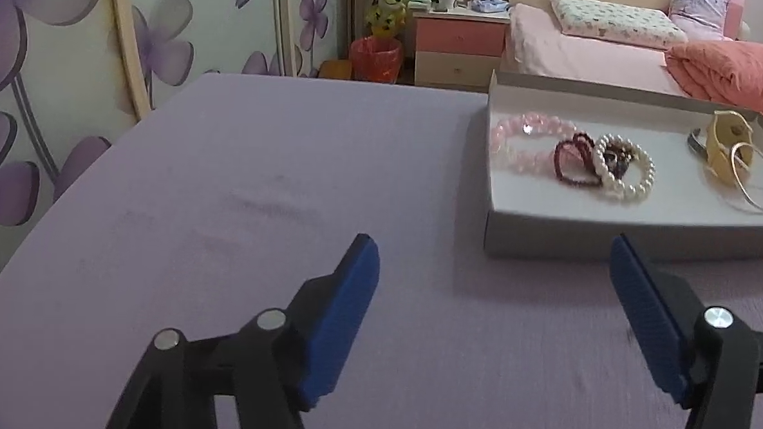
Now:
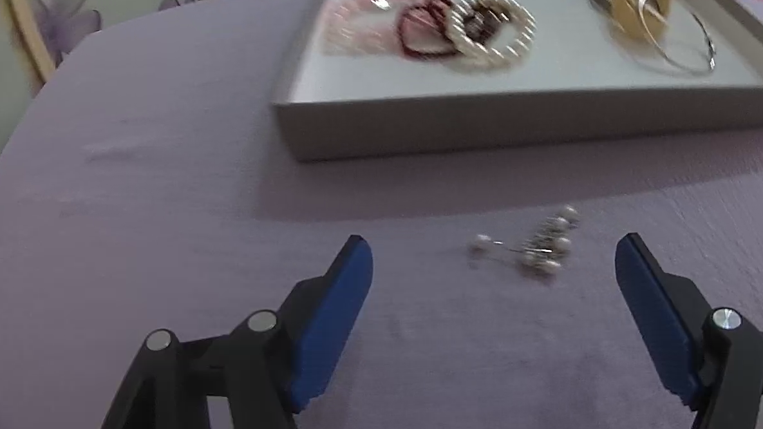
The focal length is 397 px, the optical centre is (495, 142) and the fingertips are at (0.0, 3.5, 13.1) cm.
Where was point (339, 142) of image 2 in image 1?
[530, 245]
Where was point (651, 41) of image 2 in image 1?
[738, 186]
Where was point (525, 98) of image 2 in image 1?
[656, 229]
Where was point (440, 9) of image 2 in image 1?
[586, 146]
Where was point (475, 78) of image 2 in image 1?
[615, 208]
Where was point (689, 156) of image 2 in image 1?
out of view
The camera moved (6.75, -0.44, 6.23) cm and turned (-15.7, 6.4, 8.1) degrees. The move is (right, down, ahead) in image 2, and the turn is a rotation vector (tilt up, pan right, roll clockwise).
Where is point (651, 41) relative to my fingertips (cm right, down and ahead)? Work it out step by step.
Same point in image 1: (738, 186)
Lens distortion: too large to triangulate
Depth by eye ≈ 26.0 cm
Right of the camera ≈ 11.1 cm
Down from the camera ≈ -7.1 cm
From the fingertips = (right, down, depth) - fingertips = (11.1, -7.1, 26.0) - (0.0, 3.5, 13.1) = (11.1, -10.6, 12.9) cm
Is that point where the fingertips would close? no
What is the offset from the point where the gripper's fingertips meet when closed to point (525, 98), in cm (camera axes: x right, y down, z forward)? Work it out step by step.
Same point in image 1: (656, 229)
Lens distortion: too large to triangulate
Depth by eye ≈ 16.4 cm
Right of the camera = (x - centre x) · depth / focal length = (525 - 495) · 16.4 / 397 = 1.2 cm
Down from the camera = (y - centre y) · depth / focal length = (98 - 142) · 16.4 / 397 = -1.8 cm
From the fingertips = (right, down, depth) - fingertips = (1.2, -1.8, 16.4) - (0.0, 3.5, 13.1) = (1.2, -5.3, 3.3) cm
Is that point where the fingertips would close? no
